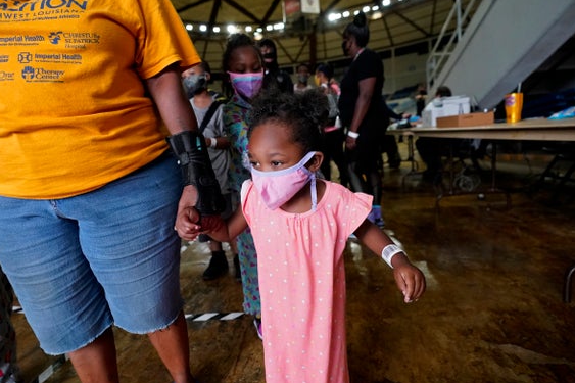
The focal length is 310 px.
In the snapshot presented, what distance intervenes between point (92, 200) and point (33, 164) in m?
0.17

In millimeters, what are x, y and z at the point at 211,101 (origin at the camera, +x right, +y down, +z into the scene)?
(-607, -713, 2371)

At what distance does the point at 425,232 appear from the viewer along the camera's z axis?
3.06 meters

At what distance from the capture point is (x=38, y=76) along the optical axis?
2.31ft

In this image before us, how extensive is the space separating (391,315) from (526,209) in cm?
266

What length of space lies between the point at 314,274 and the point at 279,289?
116 millimetres

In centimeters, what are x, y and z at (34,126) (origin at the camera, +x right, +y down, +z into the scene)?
(-65, -17, 73)

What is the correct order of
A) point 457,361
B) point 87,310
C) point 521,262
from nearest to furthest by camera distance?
point 87,310
point 457,361
point 521,262

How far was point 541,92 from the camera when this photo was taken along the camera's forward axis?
6406 millimetres

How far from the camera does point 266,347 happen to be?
0.96 m

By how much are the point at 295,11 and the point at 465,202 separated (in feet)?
23.4

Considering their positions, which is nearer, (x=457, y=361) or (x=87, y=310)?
(x=87, y=310)

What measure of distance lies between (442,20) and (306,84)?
12.5m

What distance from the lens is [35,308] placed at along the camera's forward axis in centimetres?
86

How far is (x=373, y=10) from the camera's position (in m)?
12.5

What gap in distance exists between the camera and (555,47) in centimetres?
367

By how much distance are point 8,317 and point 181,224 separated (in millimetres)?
1127

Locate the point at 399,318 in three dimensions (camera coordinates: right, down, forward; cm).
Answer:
(61, 69, 177)

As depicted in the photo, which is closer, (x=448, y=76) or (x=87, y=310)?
(x=87, y=310)

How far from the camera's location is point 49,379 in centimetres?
145

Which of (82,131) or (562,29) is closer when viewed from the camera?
(82,131)

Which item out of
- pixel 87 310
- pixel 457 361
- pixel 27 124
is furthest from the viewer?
pixel 457 361

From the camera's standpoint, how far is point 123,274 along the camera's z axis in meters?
0.89
